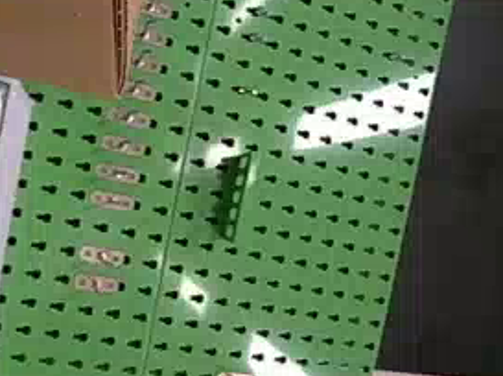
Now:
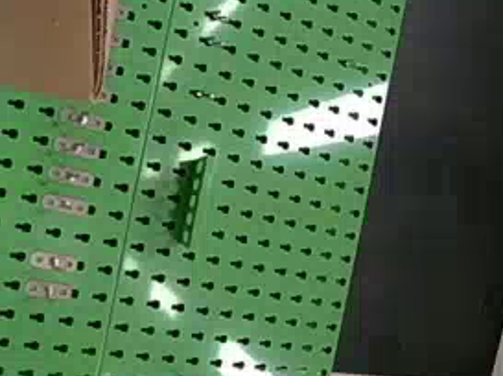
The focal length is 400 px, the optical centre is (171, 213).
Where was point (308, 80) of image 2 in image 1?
[352, 73]
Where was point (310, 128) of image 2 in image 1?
[353, 122]
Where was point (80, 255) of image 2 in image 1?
[126, 249]
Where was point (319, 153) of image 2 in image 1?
[363, 148]
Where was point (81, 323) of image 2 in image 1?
[127, 316]
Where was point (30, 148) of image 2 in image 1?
[78, 146]
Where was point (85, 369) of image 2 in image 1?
[131, 361]
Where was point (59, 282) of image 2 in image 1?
[107, 276]
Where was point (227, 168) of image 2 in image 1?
[269, 164]
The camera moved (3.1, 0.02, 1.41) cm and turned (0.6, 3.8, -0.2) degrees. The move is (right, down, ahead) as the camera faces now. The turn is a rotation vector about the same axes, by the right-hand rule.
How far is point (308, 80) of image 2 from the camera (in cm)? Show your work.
In image 1: (352, 73)
Lens distortion: small
Without the rotation = (352, 73) rotated by (-0.6, -3.8, 0.2) degrees = (321, 82)
Parallax in x = 321 - 308 = 13 px
Pixels from centre = 321 - 171 = 150 px
Depth = (focal length · move right - pixels from centre · move ahead) / parallax = (400 · 3.1 - 150 · 1.41) / 13 = (1240 - 211.5) / 13 = 1028.5 / 13 = 79.1 cm
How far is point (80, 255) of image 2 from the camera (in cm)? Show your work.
In image 1: (126, 249)
Lens distortion: small
Without the rotation = (126, 249) rotated by (-0.6, -3.8, 0.2) degrees = (99, 253)
Parallax in x = 99 - 80 = 19 px
Pixels from centre = 99 - 171 = -72 px
Depth = (focal length · move right - pixels from centre · move ahead) / parallax = (400 · 3.1 - (-72) · 1.41) / 19 = (1240 - (-101.52)) / 19 = 1341.52 / 19 = 70.6 cm
